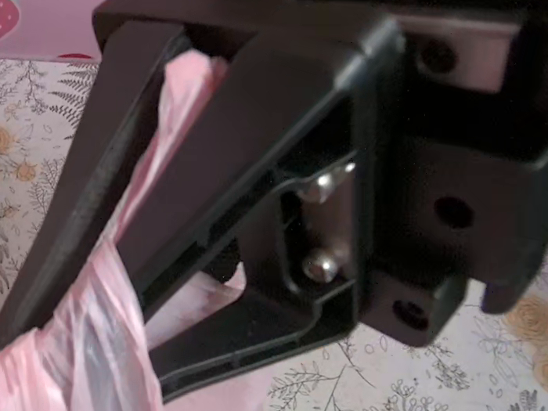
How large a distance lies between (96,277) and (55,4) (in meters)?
0.558

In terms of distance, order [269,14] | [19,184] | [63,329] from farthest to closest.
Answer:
[19,184], [269,14], [63,329]

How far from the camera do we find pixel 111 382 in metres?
0.086

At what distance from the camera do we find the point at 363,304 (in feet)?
0.429

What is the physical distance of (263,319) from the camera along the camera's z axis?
12.2 centimetres

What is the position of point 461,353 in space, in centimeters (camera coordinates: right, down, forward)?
(12.0, 9.8, 41.2)

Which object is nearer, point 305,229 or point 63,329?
point 63,329

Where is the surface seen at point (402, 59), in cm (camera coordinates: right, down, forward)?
(2.0, -2.3, 10.6)

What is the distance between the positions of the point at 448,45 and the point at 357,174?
0.075 feet

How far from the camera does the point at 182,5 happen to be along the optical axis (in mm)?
115

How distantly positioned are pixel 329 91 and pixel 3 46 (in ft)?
2.000

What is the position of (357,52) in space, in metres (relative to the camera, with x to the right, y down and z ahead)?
(0.011, -0.022, 0.095)

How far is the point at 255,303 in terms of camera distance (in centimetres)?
12.4

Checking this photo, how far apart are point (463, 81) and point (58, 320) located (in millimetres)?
78

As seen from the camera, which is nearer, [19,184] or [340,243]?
[340,243]

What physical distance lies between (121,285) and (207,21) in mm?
52

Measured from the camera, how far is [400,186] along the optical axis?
12.1cm

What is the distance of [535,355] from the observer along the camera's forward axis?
1.391 feet

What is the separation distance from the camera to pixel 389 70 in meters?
0.102

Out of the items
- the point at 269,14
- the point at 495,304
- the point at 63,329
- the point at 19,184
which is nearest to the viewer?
the point at 63,329

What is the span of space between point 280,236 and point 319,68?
1.28 inches

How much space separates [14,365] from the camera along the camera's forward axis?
0.080 metres

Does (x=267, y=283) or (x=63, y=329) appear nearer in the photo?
(x=63, y=329)
